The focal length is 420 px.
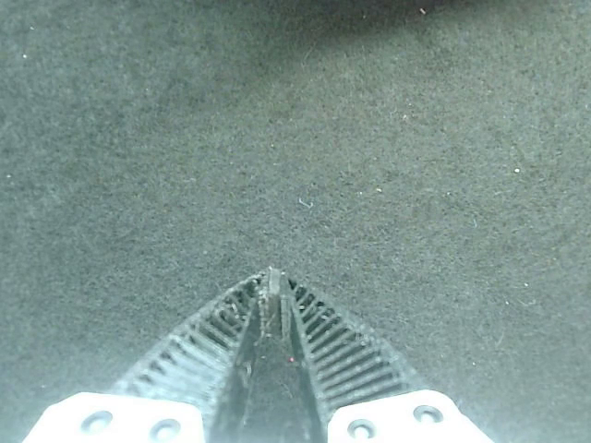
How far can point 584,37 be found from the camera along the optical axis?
154 mm

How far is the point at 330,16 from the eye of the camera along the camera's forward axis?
0.515ft

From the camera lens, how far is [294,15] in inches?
6.26

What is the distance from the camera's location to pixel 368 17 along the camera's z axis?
156 millimetres

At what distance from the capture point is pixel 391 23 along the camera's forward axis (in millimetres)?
155

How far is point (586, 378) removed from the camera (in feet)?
0.47

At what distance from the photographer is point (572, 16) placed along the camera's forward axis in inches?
6.09
